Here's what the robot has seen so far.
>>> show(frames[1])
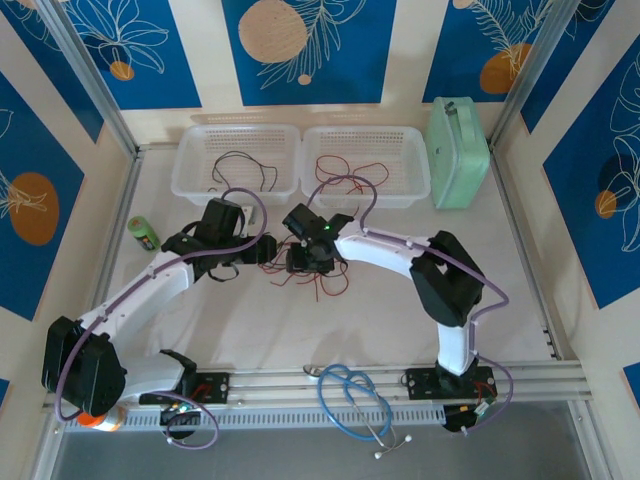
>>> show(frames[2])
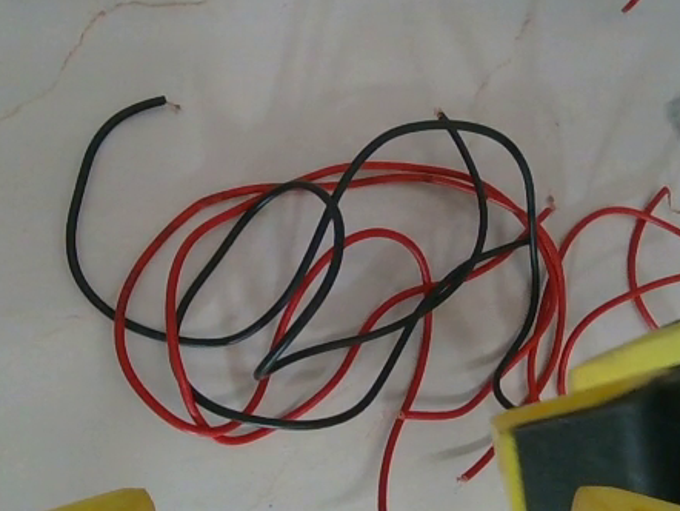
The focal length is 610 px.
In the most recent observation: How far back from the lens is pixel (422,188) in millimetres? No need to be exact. Pixel (422,188) lies at roughly 258 mm from the camera.
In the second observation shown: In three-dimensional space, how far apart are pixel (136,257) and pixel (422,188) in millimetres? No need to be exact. The real-world distance between pixel (136,257) and pixel (422,188) is approximately 118 mm.
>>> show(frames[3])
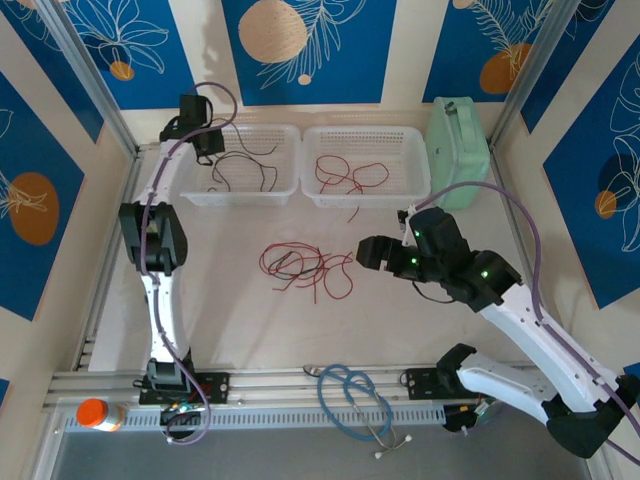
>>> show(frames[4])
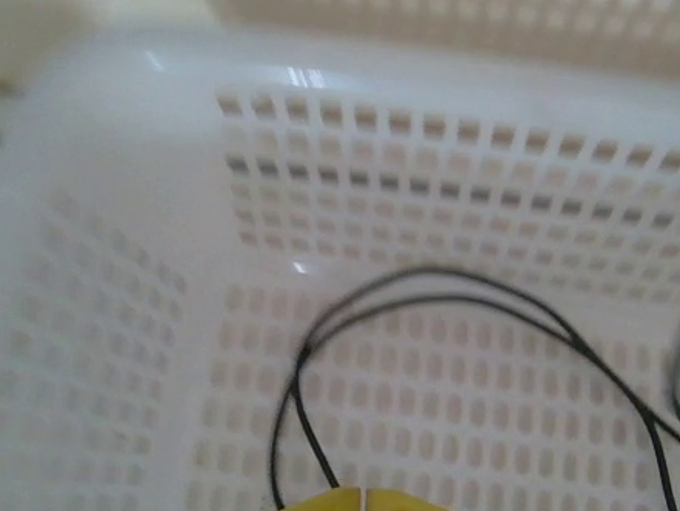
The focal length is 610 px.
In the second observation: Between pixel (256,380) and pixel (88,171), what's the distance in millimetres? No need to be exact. The actual distance between pixel (256,380) and pixel (88,171) is close to 95 mm.
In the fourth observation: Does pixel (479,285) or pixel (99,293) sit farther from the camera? In terms of distance to the camera, between pixel (479,285) and pixel (99,293) the larger belongs to pixel (479,285).
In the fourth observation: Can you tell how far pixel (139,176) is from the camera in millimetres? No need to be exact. From where the picture was taken, pixel (139,176) is about 191 mm away.
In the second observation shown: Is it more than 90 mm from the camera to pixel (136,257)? yes
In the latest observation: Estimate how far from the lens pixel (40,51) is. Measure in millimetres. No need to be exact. The depth of pixel (40,51) is 284 mm.
